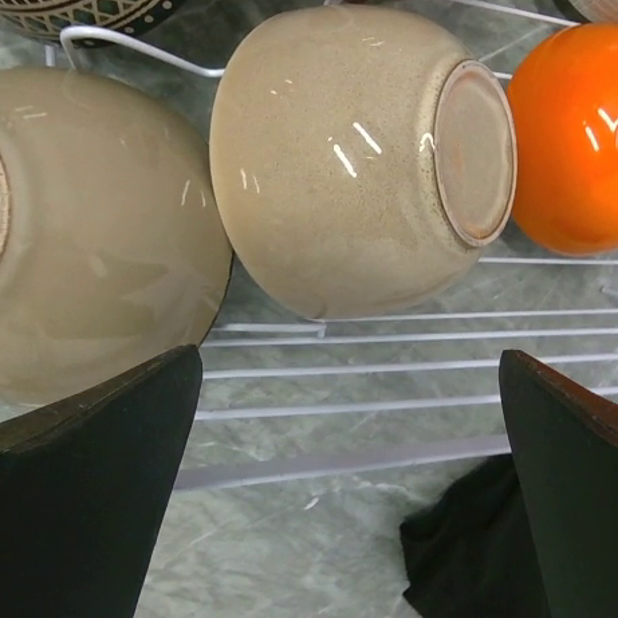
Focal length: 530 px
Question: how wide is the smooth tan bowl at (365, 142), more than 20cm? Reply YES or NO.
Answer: NO.

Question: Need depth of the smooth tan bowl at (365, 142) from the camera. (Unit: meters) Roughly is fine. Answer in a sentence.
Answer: Measured from the camera, the smooth tan bowl at (365, 142) is 0.15m away.

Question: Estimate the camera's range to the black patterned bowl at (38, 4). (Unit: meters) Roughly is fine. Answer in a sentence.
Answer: In camera coordinates, the black patterned bowl at (38, 4) has a depth of 0.15m.

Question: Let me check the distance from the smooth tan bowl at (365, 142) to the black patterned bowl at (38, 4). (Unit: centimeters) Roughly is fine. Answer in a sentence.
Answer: The distance of the smooth tan bowl at (365, 142) from the black patterned bowl at (38, 4) is about 10cm.

